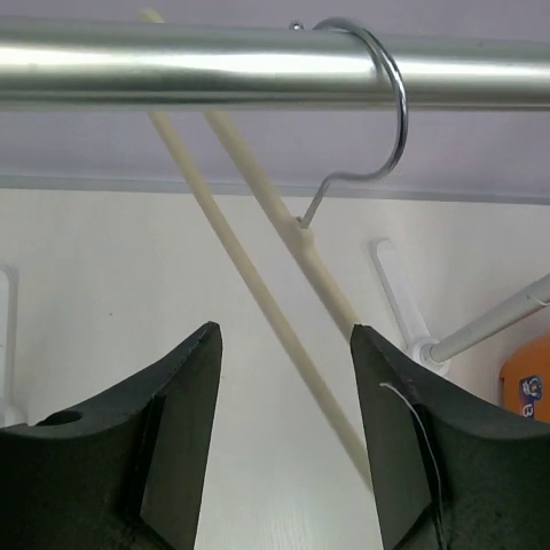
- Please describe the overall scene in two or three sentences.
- A pale clothes hanger hangs by its metal hook from a shiny horizontal metal bar, above a white surface. Two black gripper fingers reach up from the bottom of the view on either side of the hanger's lower part. White stand-like parts and part of an orange object are visible towards the sides.
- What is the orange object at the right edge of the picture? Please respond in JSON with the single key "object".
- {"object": "partly visible orange container with a dark blue label"}
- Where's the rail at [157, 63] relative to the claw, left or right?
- From what I can see, left.
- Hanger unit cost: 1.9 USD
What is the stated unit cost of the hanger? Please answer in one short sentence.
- The stated unit cost of the hanger is 1.9 USD.
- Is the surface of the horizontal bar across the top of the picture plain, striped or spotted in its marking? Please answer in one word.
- Plain
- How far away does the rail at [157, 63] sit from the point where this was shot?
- 4.1 inches from the camera.
